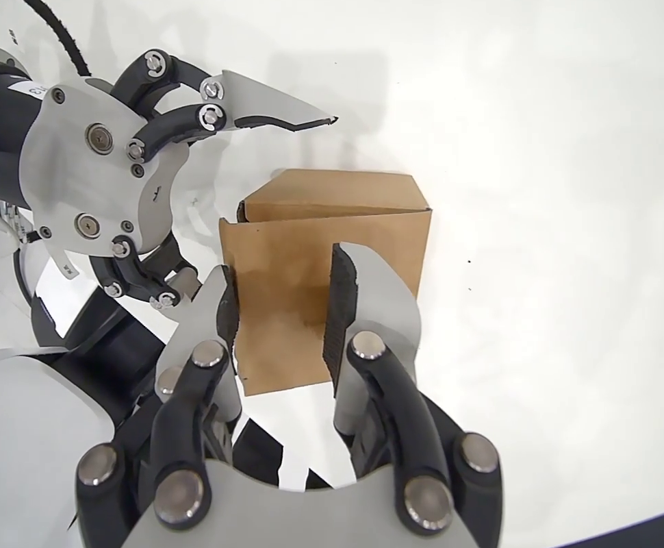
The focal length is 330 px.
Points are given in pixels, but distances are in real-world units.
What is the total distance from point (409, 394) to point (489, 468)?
0.071 feet

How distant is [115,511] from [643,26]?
0.284 meters

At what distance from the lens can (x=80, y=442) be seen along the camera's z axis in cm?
29.5

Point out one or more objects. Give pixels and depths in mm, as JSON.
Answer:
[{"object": "carton", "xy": [337, 205], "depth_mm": 135}]

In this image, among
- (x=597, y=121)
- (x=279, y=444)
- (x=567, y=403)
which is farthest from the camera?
(x=279, y=444)

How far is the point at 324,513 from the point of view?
0.181 feet

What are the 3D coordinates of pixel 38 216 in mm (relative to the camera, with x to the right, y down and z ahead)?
(-130, -25, 132)

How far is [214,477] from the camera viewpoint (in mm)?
59

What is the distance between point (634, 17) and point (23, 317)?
1.782 metres

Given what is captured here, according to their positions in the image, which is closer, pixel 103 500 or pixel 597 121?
pixel 103 500

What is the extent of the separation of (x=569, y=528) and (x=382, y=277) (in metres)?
0.418

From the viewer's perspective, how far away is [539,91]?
17.6cm

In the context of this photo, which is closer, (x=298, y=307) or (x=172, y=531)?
(x=172, y=531)

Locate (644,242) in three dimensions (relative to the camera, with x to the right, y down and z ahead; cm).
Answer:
(19.6, -1.9, 20.2)

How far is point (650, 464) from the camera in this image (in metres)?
0.277

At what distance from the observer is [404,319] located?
9.8 centimetres

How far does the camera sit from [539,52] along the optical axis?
0.169 metres

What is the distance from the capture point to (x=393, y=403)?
0.243 ft
